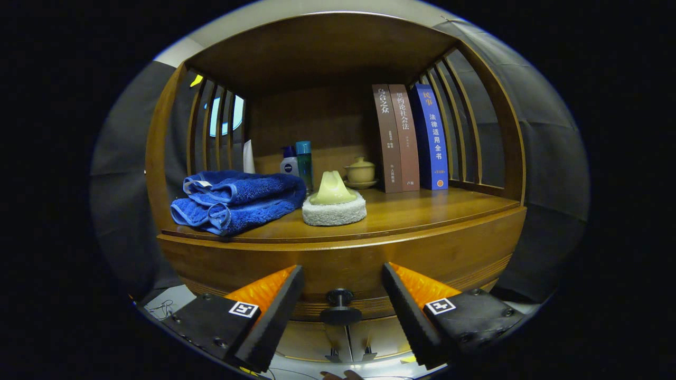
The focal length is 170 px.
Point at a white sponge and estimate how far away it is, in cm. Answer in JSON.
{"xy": [339, 214], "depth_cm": 17.2}
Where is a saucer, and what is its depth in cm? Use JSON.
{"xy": [362, 185], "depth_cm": 38.9}
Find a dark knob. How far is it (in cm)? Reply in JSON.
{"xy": [341, 315], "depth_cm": 9.8}
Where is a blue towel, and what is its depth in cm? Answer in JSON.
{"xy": [235, 199], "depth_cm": 16.5}
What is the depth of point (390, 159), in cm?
31.4
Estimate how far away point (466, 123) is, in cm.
24.9
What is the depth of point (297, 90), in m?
0.424
